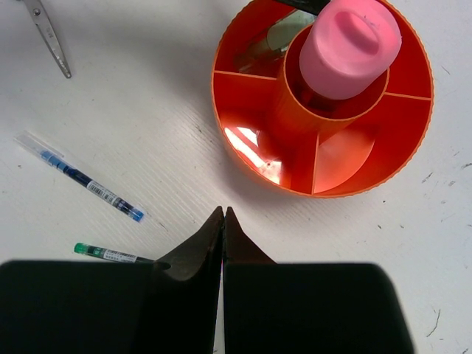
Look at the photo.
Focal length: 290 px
<question>What distance is the blue-white pen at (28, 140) from the camera at?
1: 48.4 in
2: 23.0 in
3: 10.9 in</question>
<answer>3</answer>
<question>left or right for the blue-white pen
1: left
2: right</question>
<answer>1</answer>
